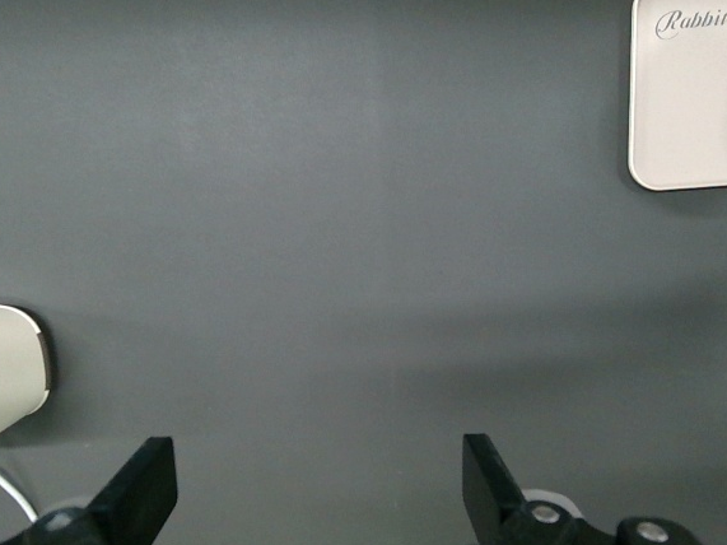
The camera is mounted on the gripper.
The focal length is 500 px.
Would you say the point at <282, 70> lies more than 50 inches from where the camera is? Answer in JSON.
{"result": false}

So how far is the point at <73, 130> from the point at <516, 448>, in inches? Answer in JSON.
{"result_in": 24.8}

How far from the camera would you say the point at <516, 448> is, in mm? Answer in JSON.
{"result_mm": 600}

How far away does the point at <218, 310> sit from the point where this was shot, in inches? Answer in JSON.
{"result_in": 22.3}

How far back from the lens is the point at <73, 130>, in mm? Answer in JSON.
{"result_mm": 531}

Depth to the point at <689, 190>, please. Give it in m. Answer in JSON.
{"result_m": 0.557}

